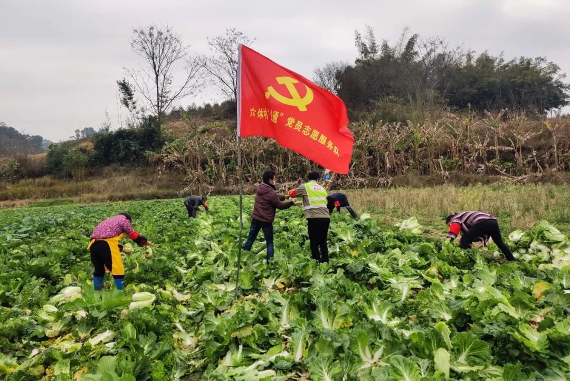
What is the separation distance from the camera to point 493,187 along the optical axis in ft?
52.9

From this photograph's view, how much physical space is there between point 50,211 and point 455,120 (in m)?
25.7

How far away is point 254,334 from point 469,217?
14.9ft

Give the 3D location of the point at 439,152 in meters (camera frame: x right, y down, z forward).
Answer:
(10.36, -2.57, 23.59)

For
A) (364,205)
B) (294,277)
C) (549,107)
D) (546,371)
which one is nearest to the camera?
(546,371)

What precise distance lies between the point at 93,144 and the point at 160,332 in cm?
4329

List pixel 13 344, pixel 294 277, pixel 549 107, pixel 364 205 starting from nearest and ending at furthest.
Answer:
1. pixel 13 344
2. pixel 294 277
3. pixel 364 205
4. pixel 549 107

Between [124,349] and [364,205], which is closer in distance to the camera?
[124,349]

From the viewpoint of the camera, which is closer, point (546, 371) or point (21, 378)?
point (546, 371)

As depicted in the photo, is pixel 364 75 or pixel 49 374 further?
pixel 364 75

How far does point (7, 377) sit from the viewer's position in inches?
130

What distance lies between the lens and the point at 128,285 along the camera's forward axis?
18.2ft

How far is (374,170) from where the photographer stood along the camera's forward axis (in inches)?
948

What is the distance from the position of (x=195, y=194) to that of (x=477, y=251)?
72.9 feet

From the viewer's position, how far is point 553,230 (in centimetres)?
619

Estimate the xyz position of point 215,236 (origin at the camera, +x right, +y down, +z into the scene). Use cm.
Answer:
(-180, 119, 909)

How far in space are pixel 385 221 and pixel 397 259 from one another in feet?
13.7

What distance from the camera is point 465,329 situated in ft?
12.3

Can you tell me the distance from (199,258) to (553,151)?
2286 centimetres

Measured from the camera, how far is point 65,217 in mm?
13672

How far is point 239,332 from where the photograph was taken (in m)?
3.66

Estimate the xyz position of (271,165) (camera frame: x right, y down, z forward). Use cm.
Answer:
(-98, -179, 2558)

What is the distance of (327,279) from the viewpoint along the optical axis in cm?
484
